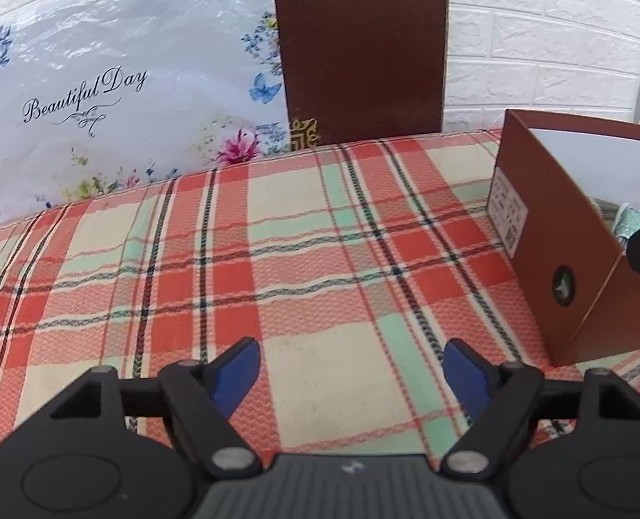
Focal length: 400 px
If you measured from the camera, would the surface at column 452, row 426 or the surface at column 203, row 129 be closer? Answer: the surface at column 452, row 426
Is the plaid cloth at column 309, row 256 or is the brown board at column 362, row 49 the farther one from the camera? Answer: the brown board
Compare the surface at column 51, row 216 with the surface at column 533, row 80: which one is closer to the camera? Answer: the surface at column 51, row 216
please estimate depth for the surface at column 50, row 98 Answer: approx. 34.4 cm
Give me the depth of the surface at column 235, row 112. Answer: approx. 41.7 cm
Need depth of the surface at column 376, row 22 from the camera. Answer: approx. 38.3 cm
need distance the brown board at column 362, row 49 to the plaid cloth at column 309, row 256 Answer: approx. 25.5 cm
